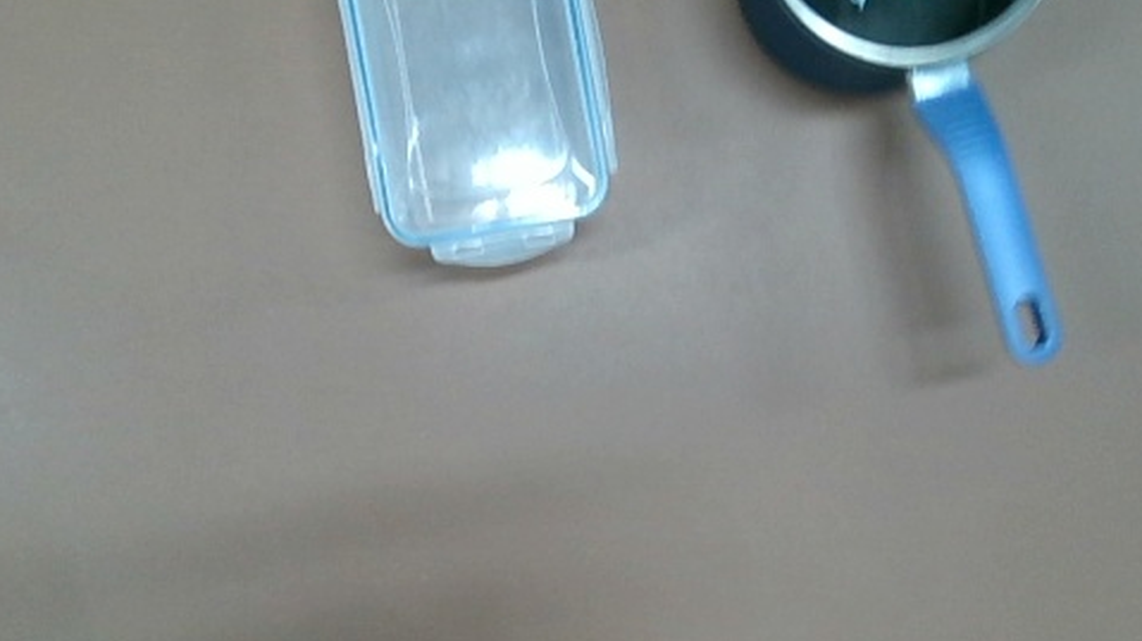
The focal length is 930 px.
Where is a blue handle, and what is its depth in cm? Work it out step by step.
Position in the image: (947, 96)
Endpoints: (938, 68), (1049, 357)
Apparent size = √((1049 - 938)² + (357 - 68)²) = 310 px
Physical size ≈ 17.5 cm
Depth = focal length · physical size / apparent size = 930 · 17.5 / 310 = 52.5 cm
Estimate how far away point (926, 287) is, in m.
0.593
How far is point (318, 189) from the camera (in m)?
0.591
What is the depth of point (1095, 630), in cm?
60.3
